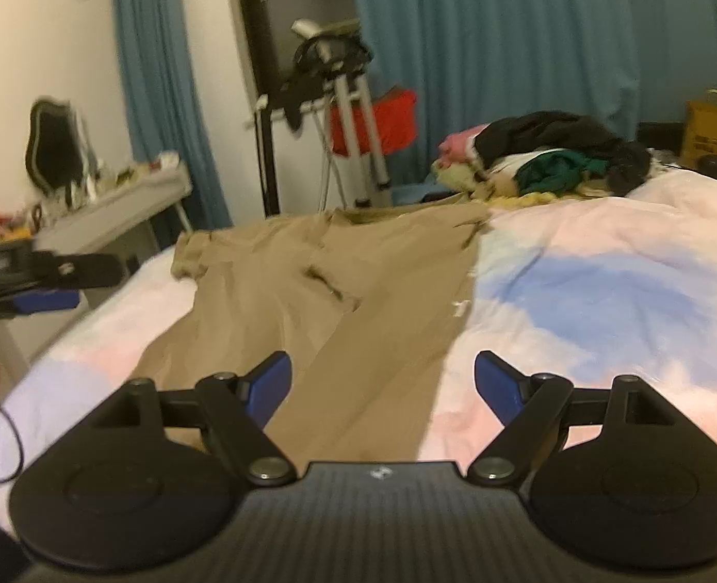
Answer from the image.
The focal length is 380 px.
[request] How far do you reckon the spot at pixel (417,248) is from the spot at pixel (686,219) in cm? Tell me briefly.
[reply] Roughly 42.3cm.
[request] How far do you reckon the spot at pixel (445,124) is from the spot at pixel (466,183) in cm? Tell me briefly.
[reply] Roughly 36.7cm.
[request] How far do you reckon the spot at pixel (694,254) is from the spot at pixel (433,35) in cm? Tell me briefly.
[reply] Roughly 136.6cm.
[request] Estimate the distance from the camera to the spot at pixel (417,248). (in cm) Tell me briefly.
[reply] I'd say 51.2cm.
[request] Is the spot at pixel (694,254) more remote from the camera than the spot at pixel (466,183)? True or false?
[reply] False.
[request] Distance of the spot at pixel (686,219) from the lens in cm? Tell me briefly.
[reply] 41.2cm, roughly.
